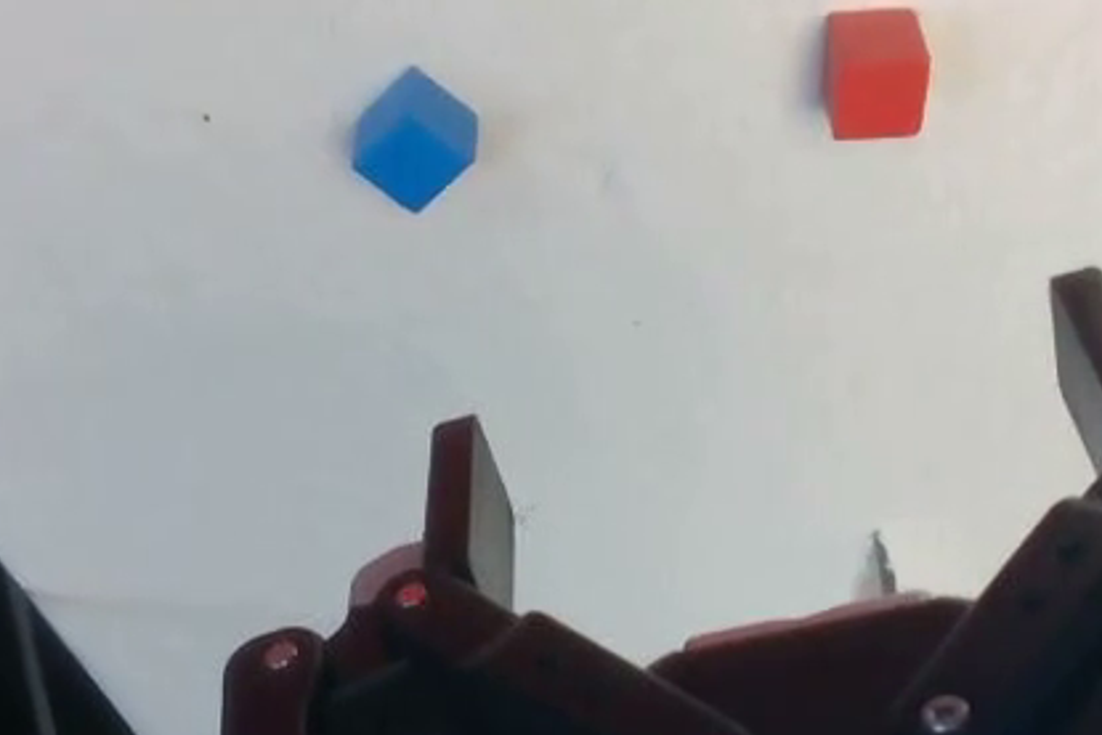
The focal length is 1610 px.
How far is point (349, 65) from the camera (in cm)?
53.5
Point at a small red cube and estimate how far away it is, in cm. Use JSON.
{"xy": [877, 49], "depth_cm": 50.7}
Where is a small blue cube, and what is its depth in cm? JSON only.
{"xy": [415, 136], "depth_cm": 52.4}
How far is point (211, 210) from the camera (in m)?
0.578
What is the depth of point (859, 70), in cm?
50.4
